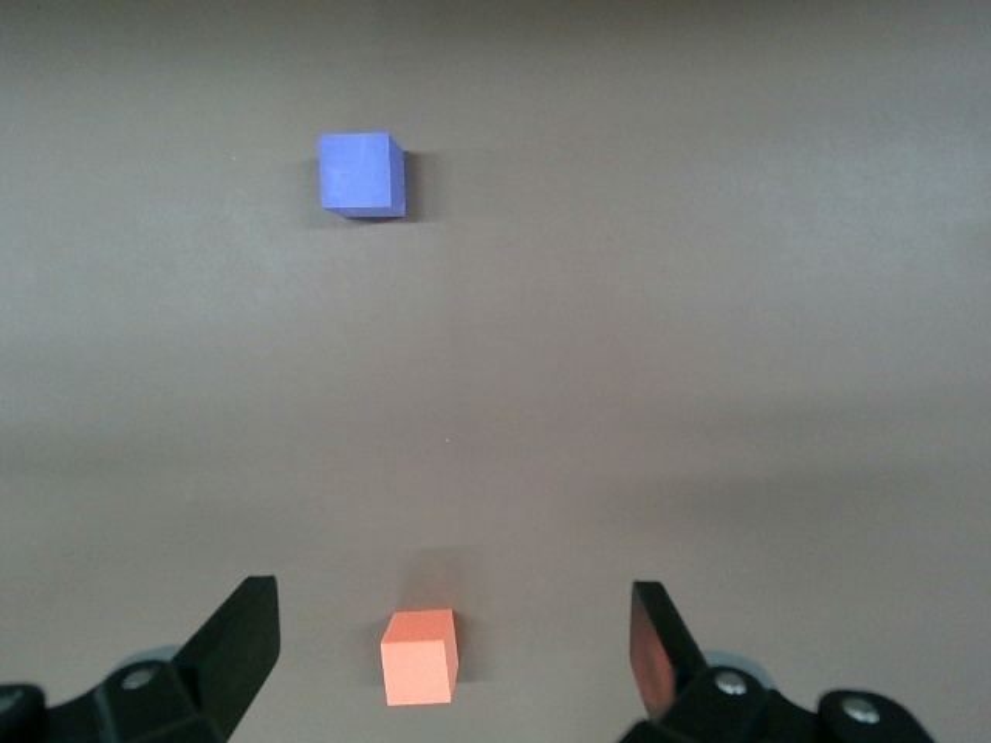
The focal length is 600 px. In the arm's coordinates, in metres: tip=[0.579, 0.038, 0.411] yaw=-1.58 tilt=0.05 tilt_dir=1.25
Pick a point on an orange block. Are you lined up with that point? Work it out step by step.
Orange block: at (421, 658)
Spot straight below the gripper: (506, 392)
Error right in the image: about -0.078 m
Error up in the image: about -0.241 m
Image right, in the arm's axes = (cos(yaw), sin(yaw)) = (cos(-1.58), sin(-1.58)) = (-0.009, -1.000)
Image up, in the arm's axes = (-sin(yaw), cos(yaw)) = (1.000, -0.009)
Move = error right * image right + error up * image up = -0.078 * (-0.009, -1.000) + (-0.241) * (1.000, -0.009) = (-0.240, 0.080) m
Target = tip + move = (0.579, 0.038) + (-0.240, 0.080) = (0.339, 0.118) m
Length of the move = sqrt((-0.240)^2 + 0.080^2) = 0.253 m
Lined up (within 0.02 m)? 0.253 >= 0.02, so no
